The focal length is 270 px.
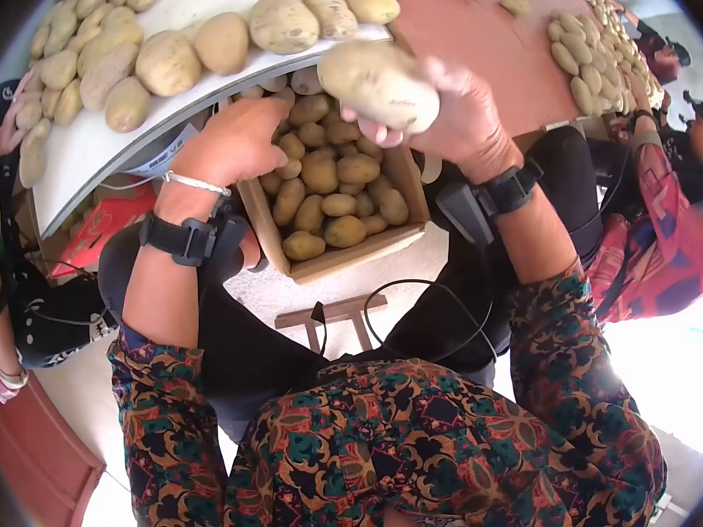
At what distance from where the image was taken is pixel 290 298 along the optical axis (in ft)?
2.29

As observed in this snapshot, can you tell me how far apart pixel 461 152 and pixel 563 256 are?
0.475 ft

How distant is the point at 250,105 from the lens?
0.20 metres

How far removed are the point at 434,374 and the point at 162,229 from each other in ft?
0.90

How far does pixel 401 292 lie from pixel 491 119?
0.62 meters

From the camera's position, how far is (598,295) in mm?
455

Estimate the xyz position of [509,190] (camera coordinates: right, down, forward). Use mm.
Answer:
(143, -67, 209)

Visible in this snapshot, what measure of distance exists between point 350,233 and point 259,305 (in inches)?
13.27

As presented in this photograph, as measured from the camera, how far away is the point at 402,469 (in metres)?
0.16

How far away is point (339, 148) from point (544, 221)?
44.6cm

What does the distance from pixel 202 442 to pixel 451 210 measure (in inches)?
12.26

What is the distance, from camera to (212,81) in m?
0.23

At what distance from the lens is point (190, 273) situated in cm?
20.2

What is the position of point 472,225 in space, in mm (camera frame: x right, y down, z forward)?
(118, -38, 242)

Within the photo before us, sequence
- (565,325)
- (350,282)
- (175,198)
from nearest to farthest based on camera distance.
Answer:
1. (175,198)
2. (565,325)
3. (350,282)

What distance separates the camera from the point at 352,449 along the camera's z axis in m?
0.17

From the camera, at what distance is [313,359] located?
0.35m

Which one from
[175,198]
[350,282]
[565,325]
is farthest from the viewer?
[350,282]

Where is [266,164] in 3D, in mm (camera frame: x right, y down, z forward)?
(-78, -90, 226)

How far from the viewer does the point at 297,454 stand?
16.2cm

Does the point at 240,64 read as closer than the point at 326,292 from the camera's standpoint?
Yes

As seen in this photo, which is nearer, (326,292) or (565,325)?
(565,325)
